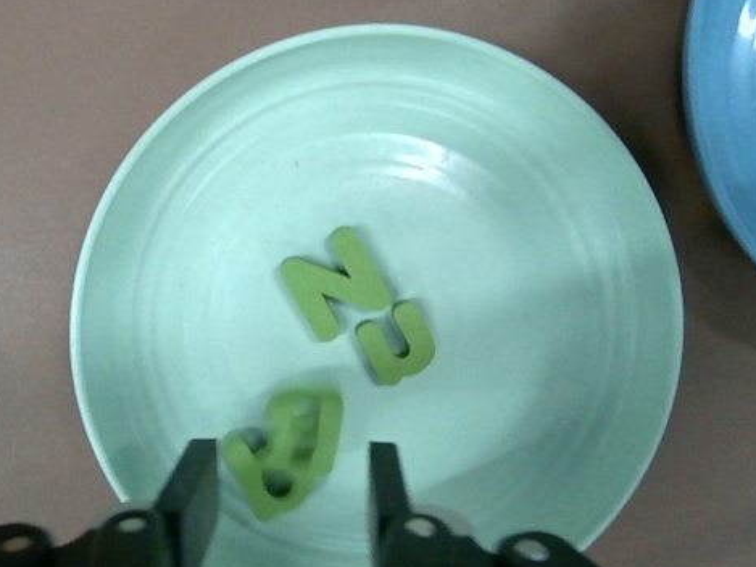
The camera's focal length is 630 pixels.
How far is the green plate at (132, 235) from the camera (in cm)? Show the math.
True size ≈ 19.5 cm
Opposite edges: (83, 419), (660, 213)
Size in pixels = √((660 − 83)² + (419 − 213)²) = 613 px
Depth = focal length × true size / size in pixels = 630 × 19.5 / 613 = 20.0 cm
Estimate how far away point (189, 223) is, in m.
0.210
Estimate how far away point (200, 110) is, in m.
0.192
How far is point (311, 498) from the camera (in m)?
0.219
